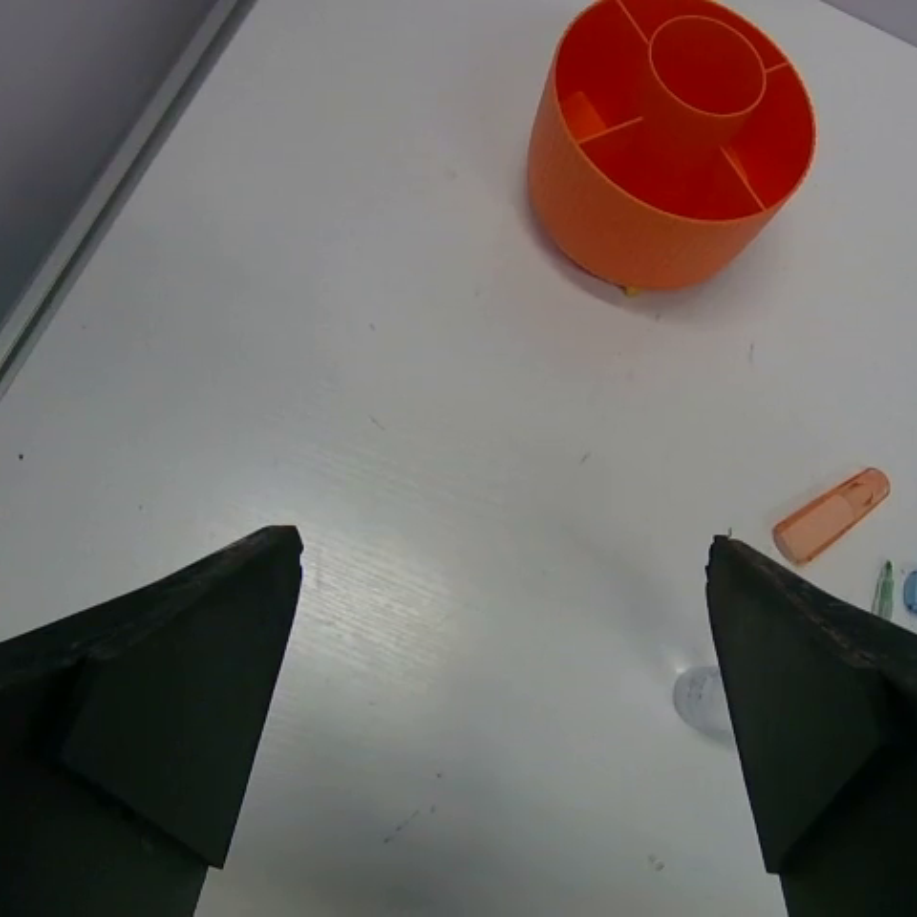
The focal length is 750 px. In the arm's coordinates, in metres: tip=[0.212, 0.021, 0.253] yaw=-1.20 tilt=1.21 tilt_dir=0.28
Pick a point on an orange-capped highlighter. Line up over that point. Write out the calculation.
Orange-capped highlighter: at (820, 524)
Spot straight below the gripper: (409, 646)
Gap right in the picture ≈ 0.230 m
Gap up in the picture ≈ 0.073 m
Picture right, in the arm's axes = (cos(yaw), sin(yaw)) = (cos(-1.20), sin(-1.20)) = (0.362, -0.932)
Picture up, in the arm's axes = (-sin(yaw), cos(yaw)) = (0.932, 0.362)
Move = gap right × picture right + gap up × picture up = 0.230 × (0.362, -0.932) + 0.073 × (0.932, 0.362) = (0.151, -0.188) m
New position = tip + move = (0.212, 0.021) + (0.151, -0.188) = (0.363, -0.167) m
Distance to move = √(0.151² + (-0.188)²) = 0.241 m
Lined up to begin with (within 0.02 m)? 0.241 ≥ 0.02, so no
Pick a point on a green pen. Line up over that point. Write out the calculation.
Green pen: at (883, 597)
Spot straight below the gripper: (409, 646)
Gap right in the picture ≈ 0.273 m
Gap up in the picture ≈ 0.033 m
Picture right, in the arm's axes = (cos(yaw), sin(yaw)) = (cos(-1.20), sin(-1.20)) = (0.362, -0.932)
Picture up, in the arm's axes = (-sin(yaw), cos(yaw)) = (0.932, 0.362)
Move = gap right × picture right + gap up × picture up = 0.273 × (0.362, -0.932) + 0.033 × (0.932, 0.362) = (0.130, -0.242) m
New position = tip + move = (0.212, 0.021) + (0.130, -0.242) = (0.342, -0.221) m
Distance to move = √(0.130² + (-0.242)²) = 0.275 m
Lined up to begin with (within 0.02 m)? 0.275 ≥ 0.02, so no
